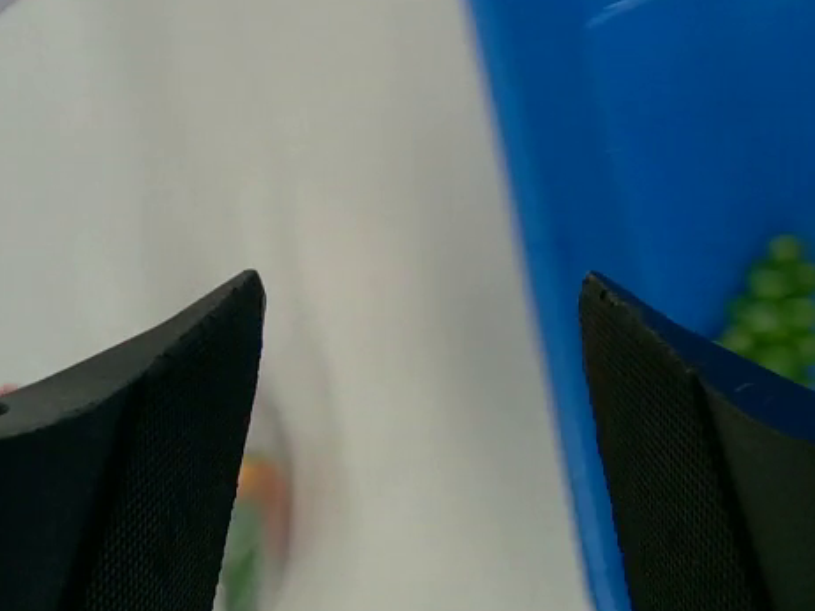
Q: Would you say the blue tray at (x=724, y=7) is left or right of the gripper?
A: Right.
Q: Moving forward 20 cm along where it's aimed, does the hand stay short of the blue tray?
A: Yes.
